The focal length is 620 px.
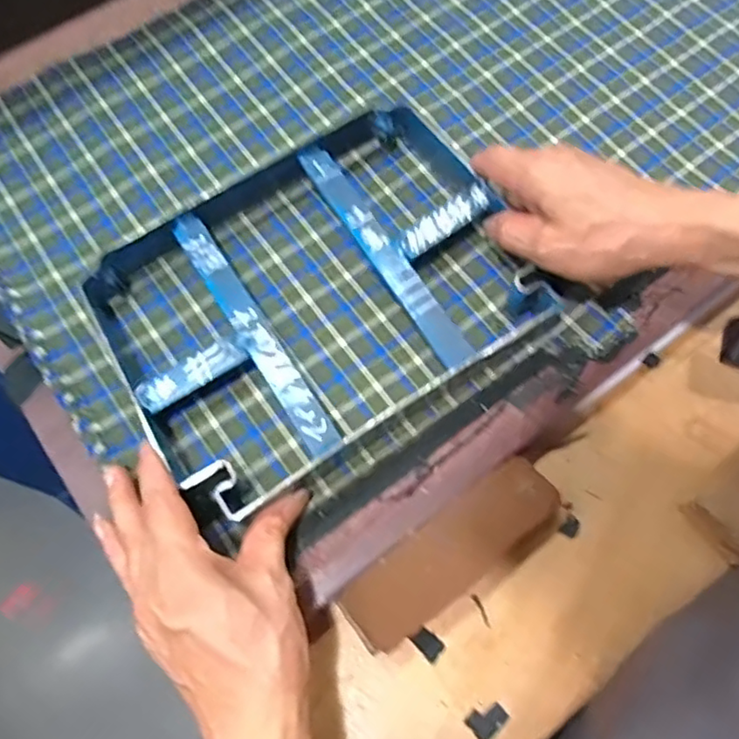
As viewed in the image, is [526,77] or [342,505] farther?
[526,77]

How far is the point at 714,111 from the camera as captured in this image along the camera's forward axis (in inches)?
18.69

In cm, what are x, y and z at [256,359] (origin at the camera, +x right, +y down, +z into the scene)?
(-6.9, -0.6, 37.8)

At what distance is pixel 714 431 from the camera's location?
42.3 cm

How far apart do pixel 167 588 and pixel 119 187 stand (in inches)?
11.75

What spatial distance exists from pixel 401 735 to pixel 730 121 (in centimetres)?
49.0

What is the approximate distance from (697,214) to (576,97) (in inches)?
7.97

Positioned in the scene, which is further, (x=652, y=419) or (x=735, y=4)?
(x=735, y=4)

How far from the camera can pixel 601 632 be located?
1.240 feet

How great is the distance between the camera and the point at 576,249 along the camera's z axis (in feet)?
1.161

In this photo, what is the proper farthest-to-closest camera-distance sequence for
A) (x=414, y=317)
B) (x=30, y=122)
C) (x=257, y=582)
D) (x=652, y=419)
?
(x=30, y=122) > (x=652, y=419) > (x=414, y=317) > (x=257, y=582)

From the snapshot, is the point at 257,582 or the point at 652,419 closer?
the point at 257,582

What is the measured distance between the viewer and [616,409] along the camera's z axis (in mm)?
434

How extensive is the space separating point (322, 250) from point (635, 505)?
27.1 cm

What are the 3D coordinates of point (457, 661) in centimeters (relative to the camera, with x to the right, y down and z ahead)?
(5.3, 17.8, 37.5)

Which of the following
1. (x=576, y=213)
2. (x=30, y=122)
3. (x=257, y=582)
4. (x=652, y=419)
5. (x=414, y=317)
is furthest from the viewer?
(x=30, y=122)

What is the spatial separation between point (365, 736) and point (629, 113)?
0.473 meters

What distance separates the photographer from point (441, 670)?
0.374 metres

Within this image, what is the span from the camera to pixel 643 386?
1.435 ft

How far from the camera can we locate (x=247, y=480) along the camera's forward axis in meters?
0.375

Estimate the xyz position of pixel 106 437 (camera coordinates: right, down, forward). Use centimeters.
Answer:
(-16.4, 4.2, 38.4)

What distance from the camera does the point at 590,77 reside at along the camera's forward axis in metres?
0.488

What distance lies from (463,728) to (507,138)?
1.322ft
